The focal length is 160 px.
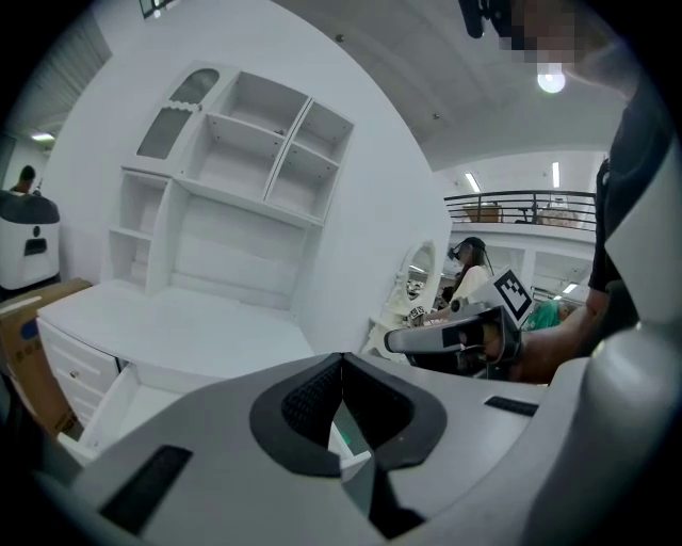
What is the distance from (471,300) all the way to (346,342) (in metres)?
1.21

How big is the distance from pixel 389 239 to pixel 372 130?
2.996 ft

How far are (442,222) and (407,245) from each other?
727 millimetres

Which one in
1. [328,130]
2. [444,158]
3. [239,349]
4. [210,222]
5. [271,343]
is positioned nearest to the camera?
[239,349]

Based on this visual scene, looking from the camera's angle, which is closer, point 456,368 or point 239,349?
point 456,368

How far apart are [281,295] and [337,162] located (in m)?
0.82

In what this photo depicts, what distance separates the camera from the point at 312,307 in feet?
3.44

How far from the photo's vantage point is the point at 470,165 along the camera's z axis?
3.75m

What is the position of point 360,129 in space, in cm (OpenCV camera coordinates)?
(14.8, -109.2, 97.5)

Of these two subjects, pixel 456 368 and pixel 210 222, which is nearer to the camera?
pixel 456 368

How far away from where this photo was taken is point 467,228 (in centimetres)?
321.9

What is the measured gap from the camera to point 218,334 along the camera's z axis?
1.532 feet

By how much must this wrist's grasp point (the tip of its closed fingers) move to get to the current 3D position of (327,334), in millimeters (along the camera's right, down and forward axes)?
(-108, 400, 1039)

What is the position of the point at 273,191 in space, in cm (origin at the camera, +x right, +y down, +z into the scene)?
(-38.2, -46.3, 81.1)

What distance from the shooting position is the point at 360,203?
3.593 ft

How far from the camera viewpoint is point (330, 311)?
1128 millimetres

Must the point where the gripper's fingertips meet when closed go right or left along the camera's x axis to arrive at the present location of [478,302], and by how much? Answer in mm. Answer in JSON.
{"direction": "right", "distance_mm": 157}

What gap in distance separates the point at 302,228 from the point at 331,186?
31.2 centimetres

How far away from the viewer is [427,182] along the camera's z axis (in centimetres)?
144.1

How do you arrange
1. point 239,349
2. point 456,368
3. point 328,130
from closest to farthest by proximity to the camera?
point 456,368 < point 239,349 < point 328,130

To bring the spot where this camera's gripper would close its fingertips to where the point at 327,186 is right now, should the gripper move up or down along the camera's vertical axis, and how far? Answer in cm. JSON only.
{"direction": "up", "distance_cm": 51.9}

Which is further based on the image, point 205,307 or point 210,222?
point 210,222

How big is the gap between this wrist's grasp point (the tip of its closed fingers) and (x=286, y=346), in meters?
0.55

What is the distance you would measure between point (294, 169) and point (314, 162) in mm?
165

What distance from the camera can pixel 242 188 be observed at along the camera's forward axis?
728 millimetres

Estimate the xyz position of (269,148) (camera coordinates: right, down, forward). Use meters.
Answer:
(-0.367, -0.636, 0.658)

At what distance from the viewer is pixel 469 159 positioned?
342.6 centimetres
